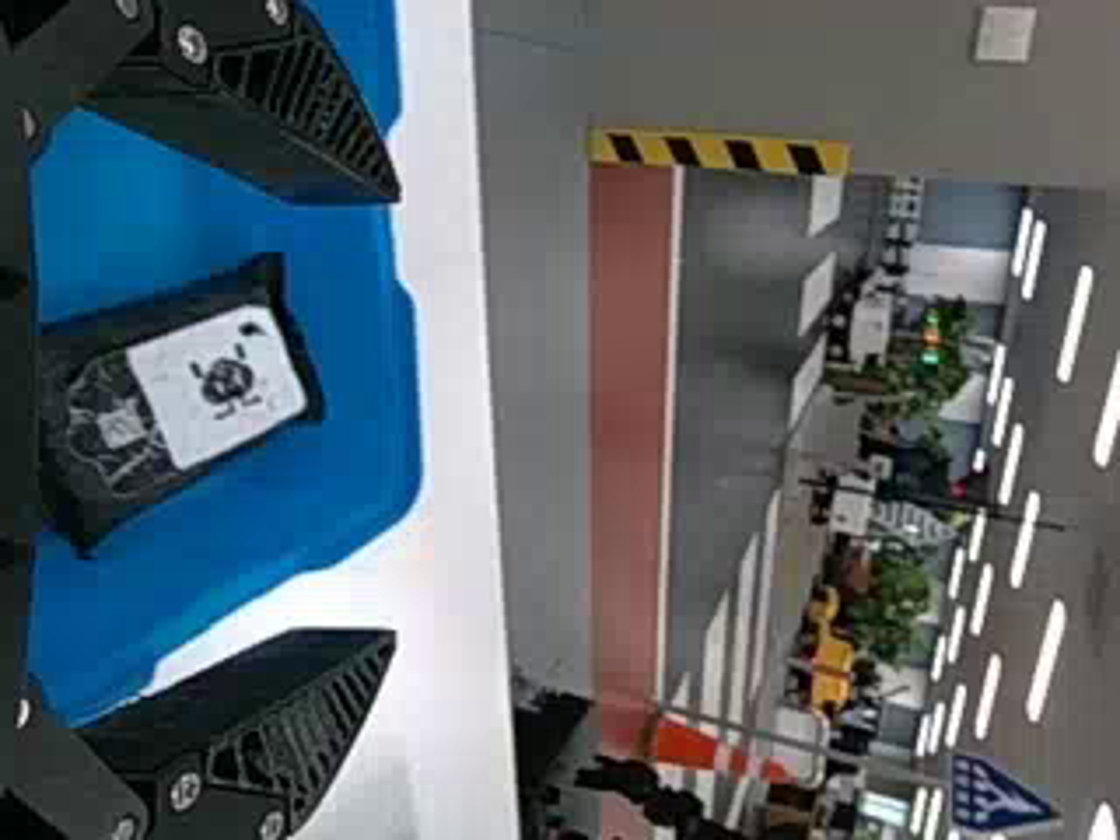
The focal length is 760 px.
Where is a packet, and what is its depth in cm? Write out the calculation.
Location: (183, 397)
Edges: (137, 305), (197, 481)
Size in the image = sqrt((197 - 137)^2 + (481 - 305)^2) = 186 px
Actual size: about 7.8 cm
Depth = focal length * actual size / size in the image = 760 * 7.8 / 186 = 31.9 cm
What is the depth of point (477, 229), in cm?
56.5
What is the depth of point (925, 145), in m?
2.057
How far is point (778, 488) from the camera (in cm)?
718.6
